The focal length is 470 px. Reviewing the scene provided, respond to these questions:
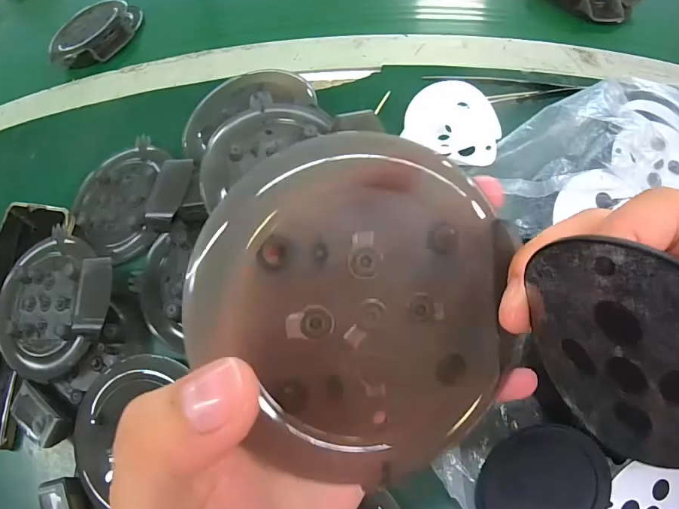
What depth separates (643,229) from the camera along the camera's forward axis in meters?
0.089

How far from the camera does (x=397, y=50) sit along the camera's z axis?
1.053 feet

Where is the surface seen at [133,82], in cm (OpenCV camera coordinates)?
(-17.6, -14.5, 34.4)

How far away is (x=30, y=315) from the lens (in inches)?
9.51

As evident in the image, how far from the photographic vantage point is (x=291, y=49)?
0.332m

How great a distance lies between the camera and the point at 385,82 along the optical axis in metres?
0.308

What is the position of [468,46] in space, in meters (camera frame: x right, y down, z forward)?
(0.093, -0.160, 0.319)

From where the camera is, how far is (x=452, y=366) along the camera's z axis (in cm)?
12.2

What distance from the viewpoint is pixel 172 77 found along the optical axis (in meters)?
0.338

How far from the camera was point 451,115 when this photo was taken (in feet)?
0.920

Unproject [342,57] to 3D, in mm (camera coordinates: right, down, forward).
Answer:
(-1, -146, 322)

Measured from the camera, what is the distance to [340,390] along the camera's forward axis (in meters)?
0.114
